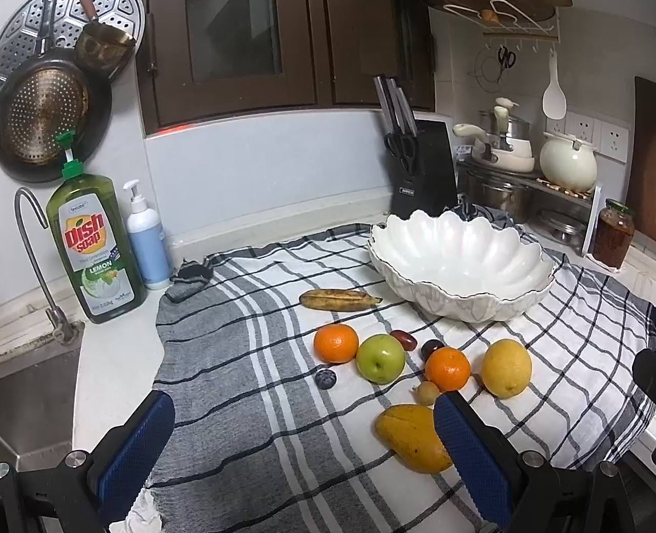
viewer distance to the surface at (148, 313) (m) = 0.419
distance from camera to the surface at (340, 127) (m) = 0.624
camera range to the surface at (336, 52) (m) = 0.611
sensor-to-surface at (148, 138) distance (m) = 0.438
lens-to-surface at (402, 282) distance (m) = 0.362
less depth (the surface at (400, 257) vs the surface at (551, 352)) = surface at (551, 352)
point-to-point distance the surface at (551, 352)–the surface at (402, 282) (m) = 0.219
